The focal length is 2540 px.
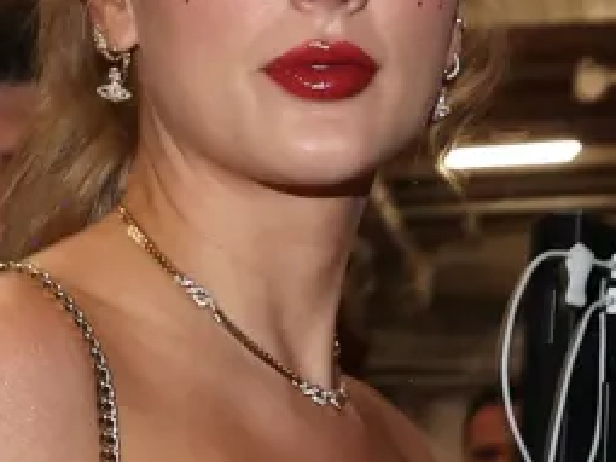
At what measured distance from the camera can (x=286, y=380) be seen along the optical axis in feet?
4.50

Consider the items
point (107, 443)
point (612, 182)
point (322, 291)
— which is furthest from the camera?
point (612, 182)

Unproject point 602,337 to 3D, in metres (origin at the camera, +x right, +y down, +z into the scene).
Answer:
(0.17, 0.06, 1.46)

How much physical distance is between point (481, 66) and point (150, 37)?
0.73 feet

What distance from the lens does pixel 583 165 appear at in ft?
7.50

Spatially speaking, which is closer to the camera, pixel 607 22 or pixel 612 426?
pixel 612 426

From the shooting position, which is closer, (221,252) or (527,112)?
(221,252)

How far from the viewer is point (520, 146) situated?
2.25 metres

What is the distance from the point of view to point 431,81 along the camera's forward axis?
52.1 inches

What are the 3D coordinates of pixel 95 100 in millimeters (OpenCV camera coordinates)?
(-121, -74, 1443)

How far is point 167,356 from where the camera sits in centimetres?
127

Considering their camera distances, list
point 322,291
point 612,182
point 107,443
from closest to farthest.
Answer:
point 107,443
point 322,291
point 612,182

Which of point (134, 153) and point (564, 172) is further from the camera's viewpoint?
point (564, 172)

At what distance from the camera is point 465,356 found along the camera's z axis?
7.61ft

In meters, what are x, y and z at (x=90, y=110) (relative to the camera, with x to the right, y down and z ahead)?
(-0.12, -0.07, 1.45)

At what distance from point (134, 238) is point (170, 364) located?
0.10 m

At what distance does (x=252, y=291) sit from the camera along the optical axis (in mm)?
1353

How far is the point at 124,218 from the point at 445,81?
0.20m

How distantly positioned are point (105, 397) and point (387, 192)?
0.61 m

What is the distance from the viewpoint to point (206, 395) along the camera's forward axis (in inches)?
50.3

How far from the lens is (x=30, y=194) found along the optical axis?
147 cm

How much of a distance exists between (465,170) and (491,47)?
40 cm

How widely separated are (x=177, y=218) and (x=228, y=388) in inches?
4.0
